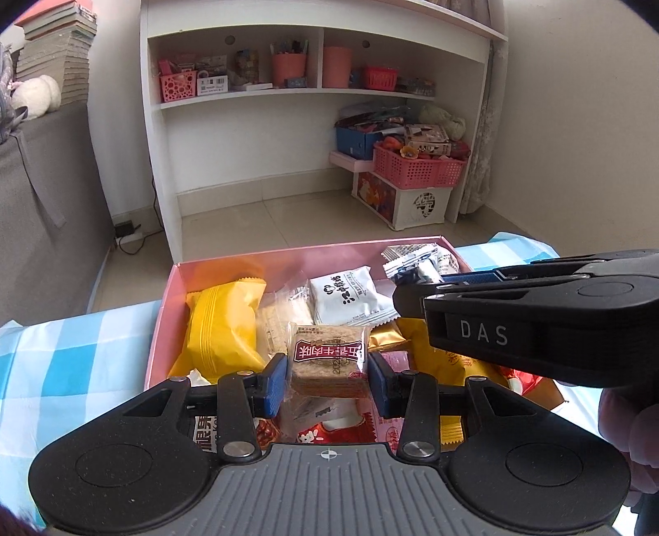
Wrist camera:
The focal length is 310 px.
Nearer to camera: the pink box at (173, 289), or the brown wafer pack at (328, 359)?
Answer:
brown wafer pack
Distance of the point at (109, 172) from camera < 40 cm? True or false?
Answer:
False.
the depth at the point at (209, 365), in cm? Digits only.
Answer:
17
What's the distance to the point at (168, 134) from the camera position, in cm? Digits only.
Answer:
83
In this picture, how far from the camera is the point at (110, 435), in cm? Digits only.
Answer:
5
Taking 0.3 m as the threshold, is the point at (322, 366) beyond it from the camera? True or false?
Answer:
False.
